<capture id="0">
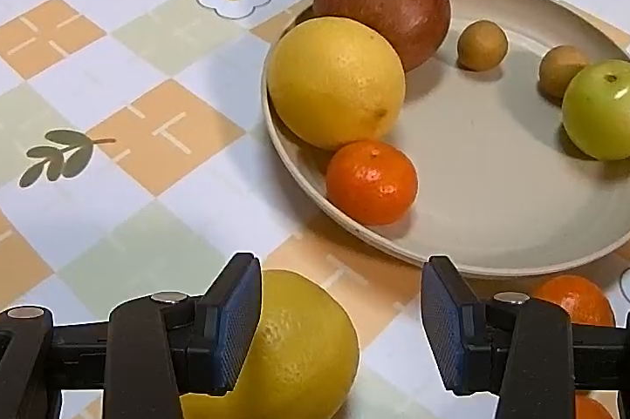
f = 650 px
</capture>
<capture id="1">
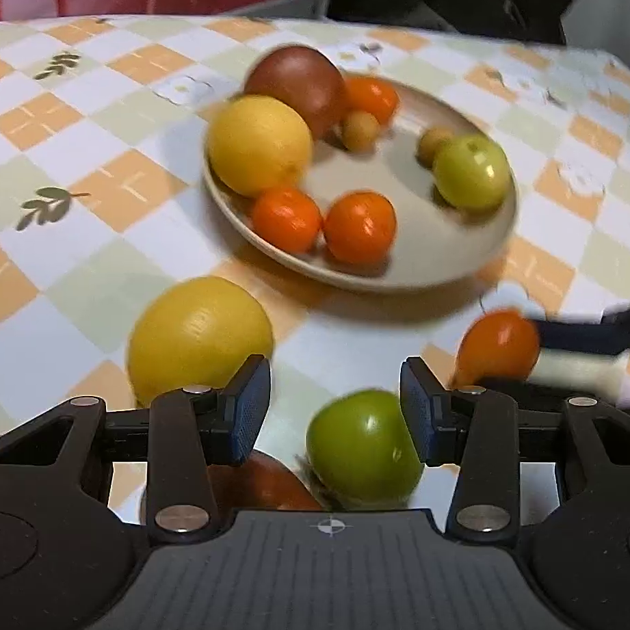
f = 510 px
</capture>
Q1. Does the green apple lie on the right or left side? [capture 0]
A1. right

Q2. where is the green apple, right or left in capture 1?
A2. right

